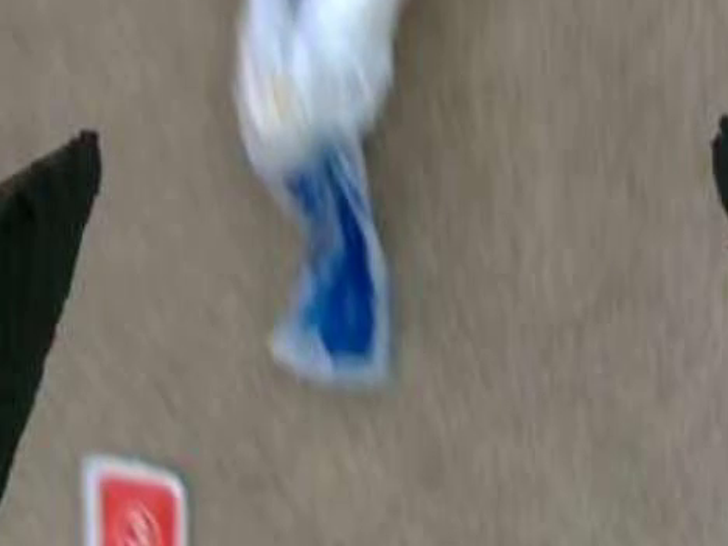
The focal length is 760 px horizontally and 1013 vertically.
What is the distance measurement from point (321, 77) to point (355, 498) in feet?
0.410

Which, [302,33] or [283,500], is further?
[283,500]

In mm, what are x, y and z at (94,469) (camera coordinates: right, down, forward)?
(-112, 60, 322)

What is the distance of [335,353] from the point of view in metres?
0.275

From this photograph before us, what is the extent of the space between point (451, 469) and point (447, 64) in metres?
0.109

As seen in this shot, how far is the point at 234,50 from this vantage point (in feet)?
0.894

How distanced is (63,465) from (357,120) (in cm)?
17.9

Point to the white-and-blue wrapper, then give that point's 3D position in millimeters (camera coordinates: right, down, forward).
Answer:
(335, 67), at (-9, -47, 230)

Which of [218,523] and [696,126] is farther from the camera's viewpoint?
[218,523]

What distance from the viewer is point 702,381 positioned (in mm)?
254

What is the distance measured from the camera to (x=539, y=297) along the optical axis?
26.2 cm

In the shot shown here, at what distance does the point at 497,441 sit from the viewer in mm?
276

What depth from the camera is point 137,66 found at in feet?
0.930

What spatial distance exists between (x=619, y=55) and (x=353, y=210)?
0.094 metres

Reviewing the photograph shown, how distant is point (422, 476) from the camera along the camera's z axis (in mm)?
285

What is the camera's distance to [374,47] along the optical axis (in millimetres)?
229

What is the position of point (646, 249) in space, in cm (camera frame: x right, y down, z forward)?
(9.2, -0.6, 25.1)
